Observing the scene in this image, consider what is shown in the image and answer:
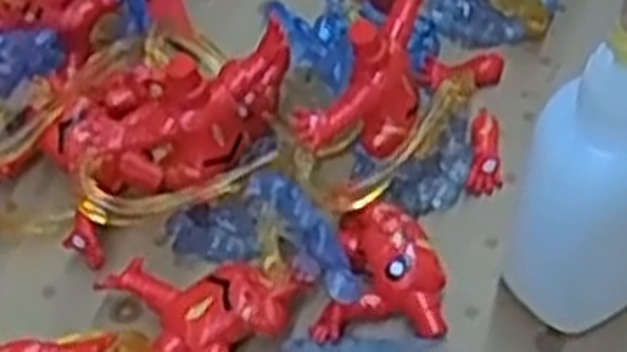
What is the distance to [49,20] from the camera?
0.332m

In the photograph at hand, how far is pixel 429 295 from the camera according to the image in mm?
292

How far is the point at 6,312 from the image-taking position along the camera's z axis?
31.5 cm

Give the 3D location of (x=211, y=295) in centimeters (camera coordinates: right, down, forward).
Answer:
(-2.3, 2.7, 28.9)

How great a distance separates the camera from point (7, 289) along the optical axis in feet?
1.042

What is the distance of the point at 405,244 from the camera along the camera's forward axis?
0.296 meters

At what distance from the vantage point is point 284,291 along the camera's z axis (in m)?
0.289

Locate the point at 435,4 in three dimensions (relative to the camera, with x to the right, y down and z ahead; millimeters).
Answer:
(34, -48, 355)

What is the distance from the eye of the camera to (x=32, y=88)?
32.6cm

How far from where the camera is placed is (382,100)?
0.295m

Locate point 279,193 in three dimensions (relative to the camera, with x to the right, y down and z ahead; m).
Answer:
(-0.008, 0.004, 0.292)

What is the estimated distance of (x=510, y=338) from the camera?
294mm

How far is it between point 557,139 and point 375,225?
0.195 feet
